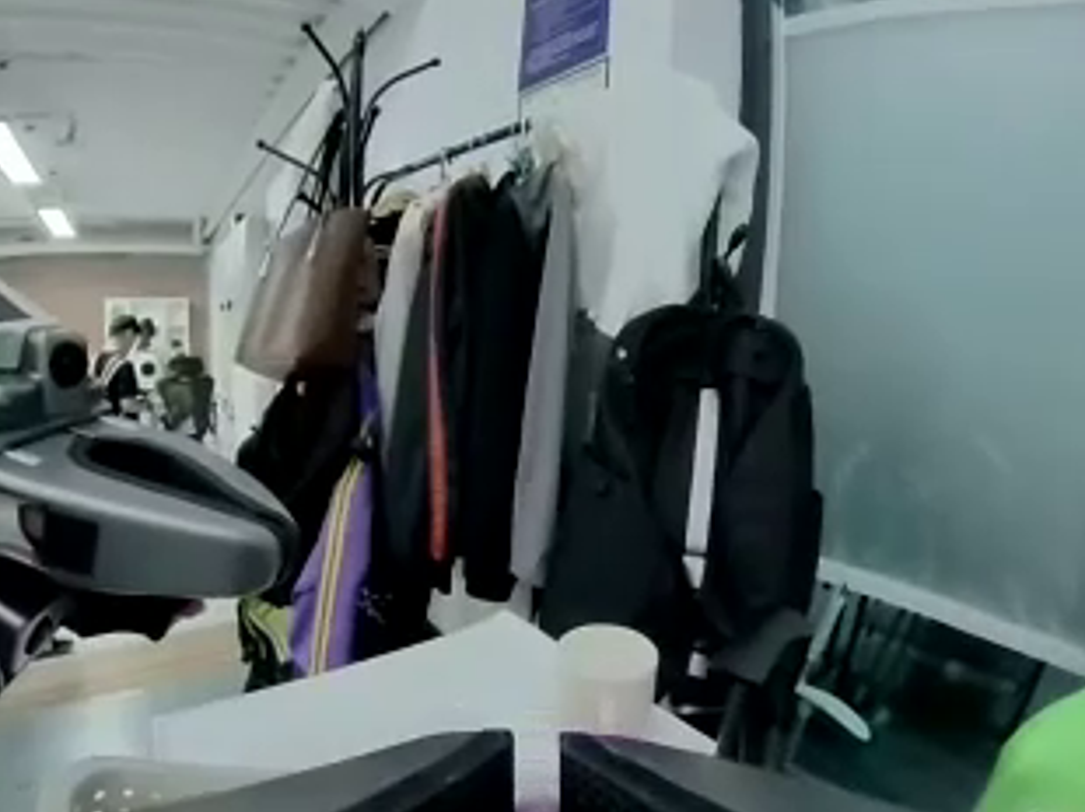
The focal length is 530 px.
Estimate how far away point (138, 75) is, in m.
2.180
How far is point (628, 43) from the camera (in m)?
0.880
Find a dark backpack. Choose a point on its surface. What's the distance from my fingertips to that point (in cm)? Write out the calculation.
Where the fingertips would meet: at (503, 720), depth ≈ 10.7 cm
Dark backpack: at (621, 540), depth ≈ 59.9 cm
Forward = object depth − fingertip depth = 59.9 − 10.7 = 49.2 cm
Right of the fingertips ≈ 10.4 cm
Down from the fingertips ≈ 2.7 cm
Straight-line distance = √(forward² + right² + down²) = √(49.2² + 10.4² + 2.7²) = 50.4 cm
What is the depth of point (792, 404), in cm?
59.5
